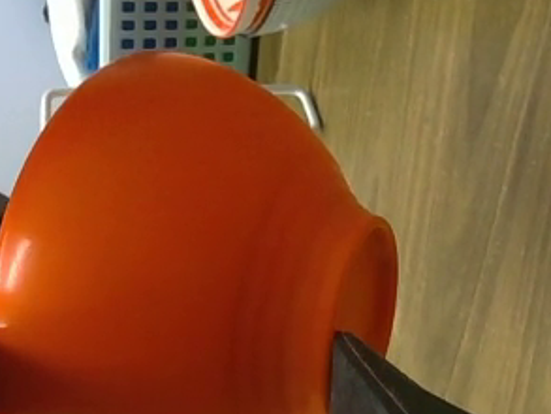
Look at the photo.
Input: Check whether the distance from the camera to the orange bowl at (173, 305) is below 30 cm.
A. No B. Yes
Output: B. Yes
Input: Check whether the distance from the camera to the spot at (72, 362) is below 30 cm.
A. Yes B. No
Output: A. Yes
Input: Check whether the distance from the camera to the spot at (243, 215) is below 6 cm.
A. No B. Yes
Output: A. No
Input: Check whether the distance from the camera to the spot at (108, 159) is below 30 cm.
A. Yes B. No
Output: A. Yes
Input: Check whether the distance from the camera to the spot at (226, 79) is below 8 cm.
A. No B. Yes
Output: A. No
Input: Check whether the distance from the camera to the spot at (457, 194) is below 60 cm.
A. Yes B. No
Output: A. Yes
